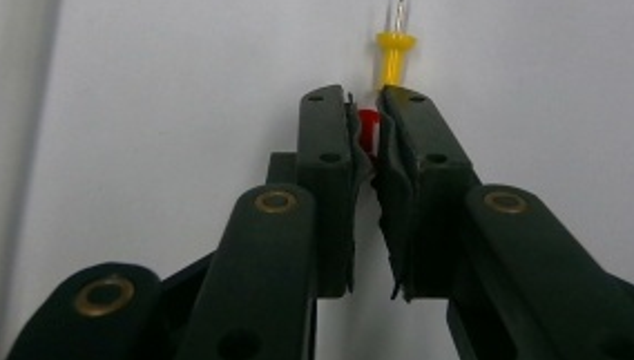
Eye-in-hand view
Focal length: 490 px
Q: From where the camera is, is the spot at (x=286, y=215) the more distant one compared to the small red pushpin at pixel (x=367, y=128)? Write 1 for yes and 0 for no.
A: 0
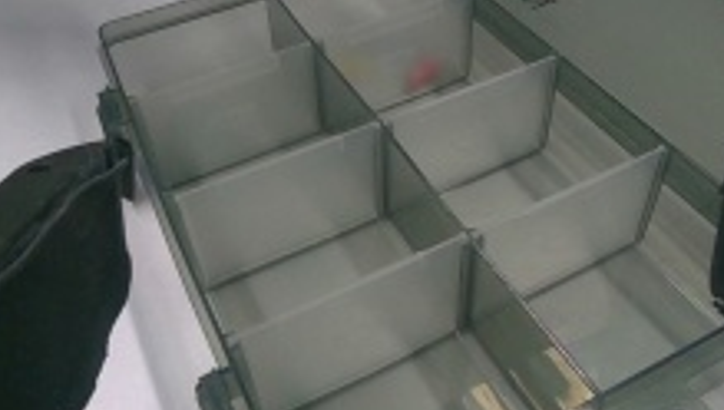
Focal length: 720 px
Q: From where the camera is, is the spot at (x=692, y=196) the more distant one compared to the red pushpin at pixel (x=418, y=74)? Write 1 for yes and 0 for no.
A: 0
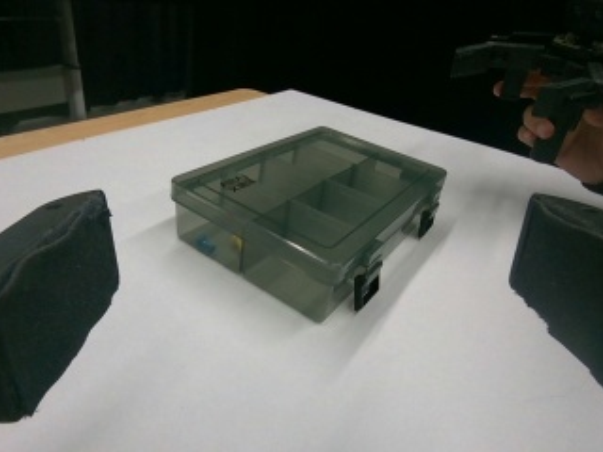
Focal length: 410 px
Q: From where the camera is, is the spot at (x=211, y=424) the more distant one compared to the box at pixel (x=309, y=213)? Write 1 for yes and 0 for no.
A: 0
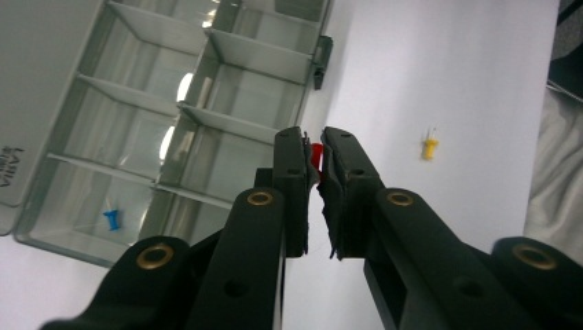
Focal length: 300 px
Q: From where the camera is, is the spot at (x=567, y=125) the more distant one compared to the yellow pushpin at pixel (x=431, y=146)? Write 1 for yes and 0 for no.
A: 1
